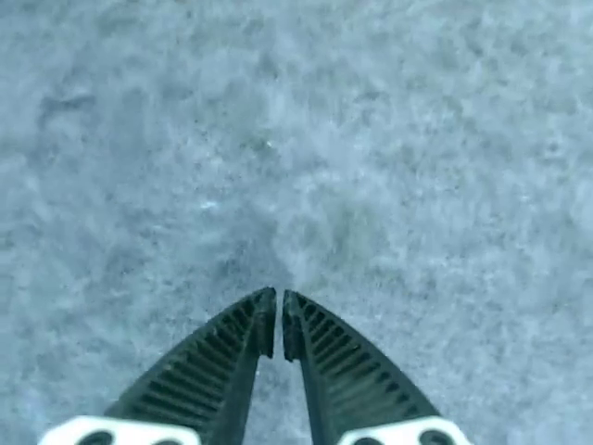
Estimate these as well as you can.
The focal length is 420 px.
Compute the depth of the spot at pixel x=462, y=96 in camera coordinates. Give it in m. Round it. Just the number. Answer: 0.15
depth of the spot at pixel x=567, y=52
Give it in m. Round it. Just the number. Answer: 0.16
What's the straight distance from the spot at pixel x=93, y=199 over to the spot at pixel x=423, y=152? Give it in m. Round it. Just the number. Answer: 0.12
For this image, determine the depth of the spot at pixel x=343, y=95. Give it in m. Round it. Just the number. Answer: 0.15
How far away does the spot at pixel x=93, y=199 sit from the point where this was shot? Give it in m. Round it. Just the number. Answer: 0.14
From the camera, how far is the spot at pixel x=38, y=48? Give it in m. Round it. Just the number. Answer: 0.16
Report the point-to-point distance between the spot at pixel x=343, y=95 and the spot at pixel x=38, y=48. Give it in m. Round it. Just the number. Answer: 0.11
